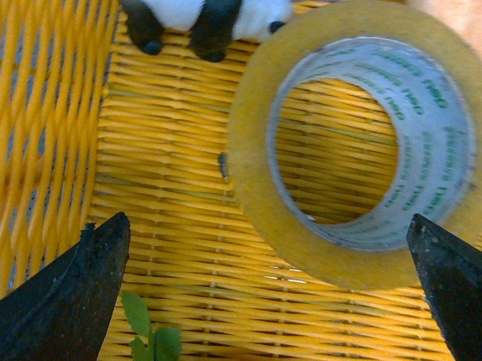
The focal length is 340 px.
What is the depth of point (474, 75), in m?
0.130
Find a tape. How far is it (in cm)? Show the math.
Location: (385, 48)
Edge pixels: (366, 0), (366, 289)
Size in pixels = 289 - 0 = 289 px
Actual size ~ 10.8 cm
Depth = focal length * actual size / size in pixels = 340 * 10.8 / 289 = 12.7 cm
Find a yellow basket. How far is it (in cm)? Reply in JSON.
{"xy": [89, 129], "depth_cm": 15.6}
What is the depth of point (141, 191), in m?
0.161
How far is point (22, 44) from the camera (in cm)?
12.1
